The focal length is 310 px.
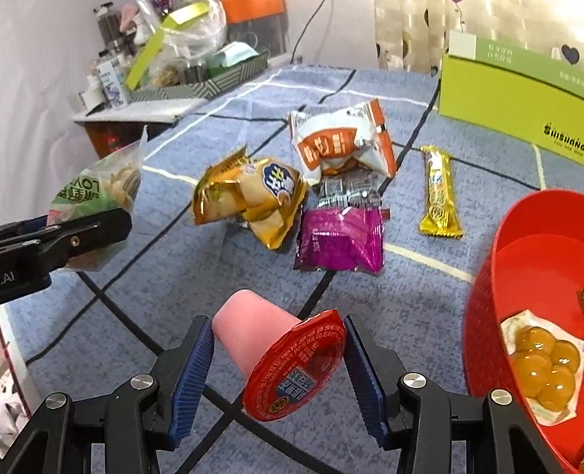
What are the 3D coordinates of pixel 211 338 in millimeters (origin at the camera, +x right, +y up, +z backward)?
(-31, -40, -112)

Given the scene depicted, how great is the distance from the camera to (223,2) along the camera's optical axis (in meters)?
0.574

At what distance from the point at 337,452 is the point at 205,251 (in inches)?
7.29

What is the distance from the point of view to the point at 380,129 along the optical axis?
26.3 cm

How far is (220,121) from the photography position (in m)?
0.443

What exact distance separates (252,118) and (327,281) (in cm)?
31.1

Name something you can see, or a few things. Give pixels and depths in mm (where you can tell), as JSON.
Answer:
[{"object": "pink jelly cup", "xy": [277, 351], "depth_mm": 85}, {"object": "purple packet", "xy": [340, 241], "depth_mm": 200}, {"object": "lime-green box", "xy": [525, 108]}, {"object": "blue checked tablecloth", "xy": [228, 113], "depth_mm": 466}, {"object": "gold bag", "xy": [247, 197], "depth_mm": 216}, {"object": "orange-and-white packet", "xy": [342, 142], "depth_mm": 245}]

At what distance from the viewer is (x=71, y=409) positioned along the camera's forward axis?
57 millimetres

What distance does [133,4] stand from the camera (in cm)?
75.2

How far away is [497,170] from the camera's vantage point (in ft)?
0.917

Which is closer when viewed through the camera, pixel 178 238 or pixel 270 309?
pixel 270 309

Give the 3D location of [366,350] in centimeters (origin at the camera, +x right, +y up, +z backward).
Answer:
(2.4, -3.6, -9.1)

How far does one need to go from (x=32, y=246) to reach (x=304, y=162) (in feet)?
0.714

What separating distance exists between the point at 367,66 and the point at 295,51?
0.768ft

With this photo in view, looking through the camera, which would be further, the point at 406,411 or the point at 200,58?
the point at 200,58

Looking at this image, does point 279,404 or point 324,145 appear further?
point 324,145

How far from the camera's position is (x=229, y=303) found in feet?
0.386

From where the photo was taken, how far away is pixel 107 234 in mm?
140
